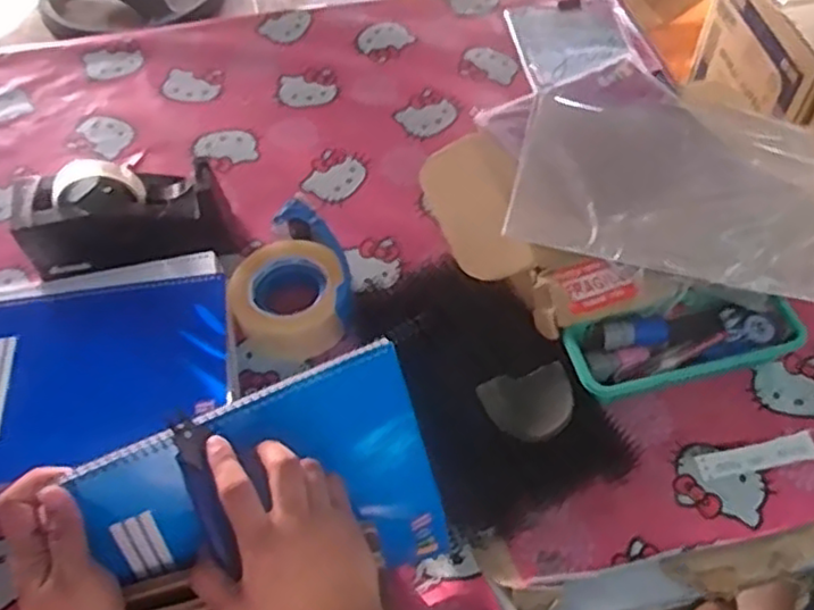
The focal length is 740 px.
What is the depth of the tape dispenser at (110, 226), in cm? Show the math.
Edges: (10, 227), (222, 197)
True span ≈ 22.4 cm
Apparent span = √((222 - 10)² + (227 - 197)²) = 214 px
Depth = focal length × true span / apparent span = 740 × 22.4 / 214 = 77.5 cm
